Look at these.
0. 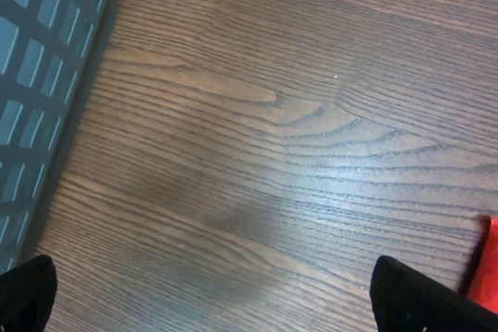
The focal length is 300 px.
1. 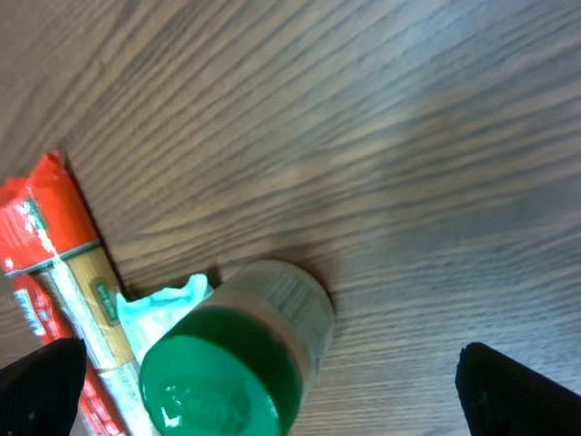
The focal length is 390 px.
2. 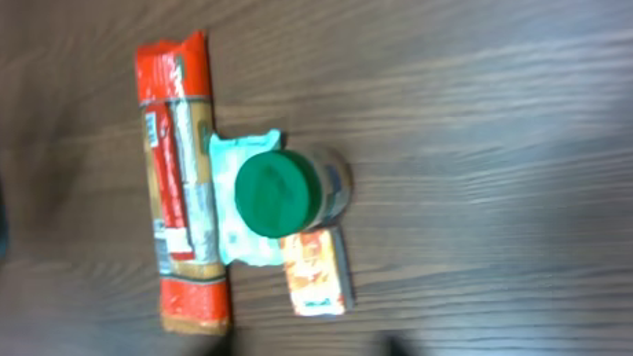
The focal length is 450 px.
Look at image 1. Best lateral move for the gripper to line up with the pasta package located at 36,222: left.
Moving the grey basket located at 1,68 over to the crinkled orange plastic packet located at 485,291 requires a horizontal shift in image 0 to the right.
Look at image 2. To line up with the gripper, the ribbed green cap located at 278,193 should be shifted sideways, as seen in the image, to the right.
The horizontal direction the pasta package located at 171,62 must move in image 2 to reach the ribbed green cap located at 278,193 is right.
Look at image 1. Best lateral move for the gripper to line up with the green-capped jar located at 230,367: left.
